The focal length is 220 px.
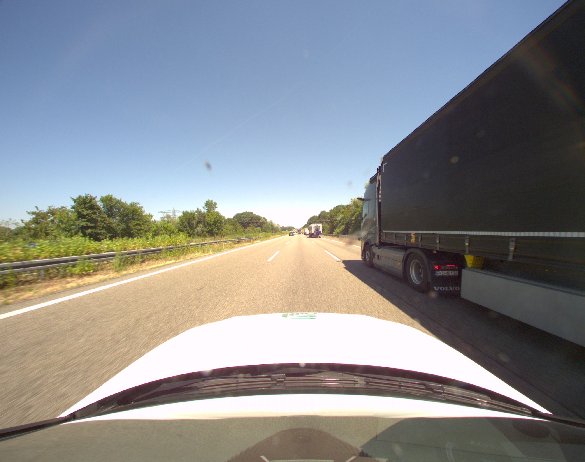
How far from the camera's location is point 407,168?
5834mm

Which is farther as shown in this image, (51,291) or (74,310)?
(51,291)

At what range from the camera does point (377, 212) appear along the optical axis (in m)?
8.13

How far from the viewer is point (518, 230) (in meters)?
2.93

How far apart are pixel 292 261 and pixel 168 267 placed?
5.83 meters

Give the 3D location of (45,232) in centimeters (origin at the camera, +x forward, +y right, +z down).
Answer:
(2902, -3324, 37)

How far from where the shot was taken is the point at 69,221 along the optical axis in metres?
29.5

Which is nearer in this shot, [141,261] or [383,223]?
[383,223]

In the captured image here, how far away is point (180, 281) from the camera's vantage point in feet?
23.4

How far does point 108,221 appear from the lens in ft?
113

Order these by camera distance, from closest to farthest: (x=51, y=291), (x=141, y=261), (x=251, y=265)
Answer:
(x=51, y=291) < (x=251, y=265) < (x=141, y=261)

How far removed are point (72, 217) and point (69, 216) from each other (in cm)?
65

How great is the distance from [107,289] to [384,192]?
8972mm

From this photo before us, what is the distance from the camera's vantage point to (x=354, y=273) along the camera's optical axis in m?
7.90

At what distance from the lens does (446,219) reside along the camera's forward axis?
4365mm

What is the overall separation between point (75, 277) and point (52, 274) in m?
0.61

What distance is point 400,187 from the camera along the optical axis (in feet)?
20.5

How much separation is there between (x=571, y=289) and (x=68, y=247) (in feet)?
41.0

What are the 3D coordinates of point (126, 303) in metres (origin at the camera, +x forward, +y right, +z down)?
(4.88, -3.79, 1.62)

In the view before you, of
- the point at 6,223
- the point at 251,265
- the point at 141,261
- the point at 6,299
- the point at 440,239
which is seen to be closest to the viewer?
the point at 440,239

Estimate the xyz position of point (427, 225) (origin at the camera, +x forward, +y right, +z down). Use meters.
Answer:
(5.01, 2.98, -0.09)

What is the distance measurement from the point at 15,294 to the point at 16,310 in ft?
6.21
